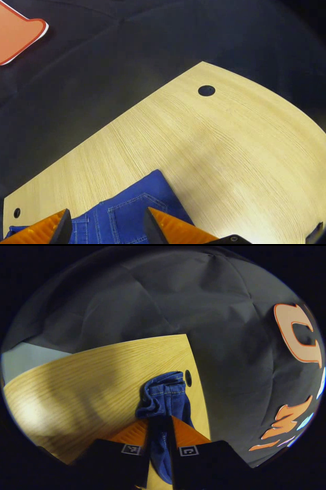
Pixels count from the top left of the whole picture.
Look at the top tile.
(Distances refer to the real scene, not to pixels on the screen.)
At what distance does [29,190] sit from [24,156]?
194 mm

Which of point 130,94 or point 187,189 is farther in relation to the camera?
point 130,94

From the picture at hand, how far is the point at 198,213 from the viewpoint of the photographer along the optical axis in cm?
28.1

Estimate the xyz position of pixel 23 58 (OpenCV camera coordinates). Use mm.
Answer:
(-272, -172, 240)

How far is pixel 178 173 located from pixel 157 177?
51 millimetres

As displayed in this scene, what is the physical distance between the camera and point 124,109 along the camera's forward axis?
0.56 m

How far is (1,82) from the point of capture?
232 mm

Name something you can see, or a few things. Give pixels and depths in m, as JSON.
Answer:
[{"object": "stitched back pocket", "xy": [134, 221], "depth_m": 0.271}]

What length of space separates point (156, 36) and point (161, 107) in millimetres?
253

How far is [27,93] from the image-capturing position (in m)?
0.30

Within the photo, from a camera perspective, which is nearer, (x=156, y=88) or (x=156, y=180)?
(x=156, y=180)

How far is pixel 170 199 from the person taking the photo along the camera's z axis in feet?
0.97

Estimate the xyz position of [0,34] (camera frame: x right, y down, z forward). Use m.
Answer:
(-0.284, -0.227, 0.169)

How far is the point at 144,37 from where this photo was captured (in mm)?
409

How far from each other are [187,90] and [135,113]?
0.20 meters

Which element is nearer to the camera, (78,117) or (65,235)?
(65,235)

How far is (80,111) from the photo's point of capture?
0.44 meters

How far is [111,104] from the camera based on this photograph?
502 millimetres
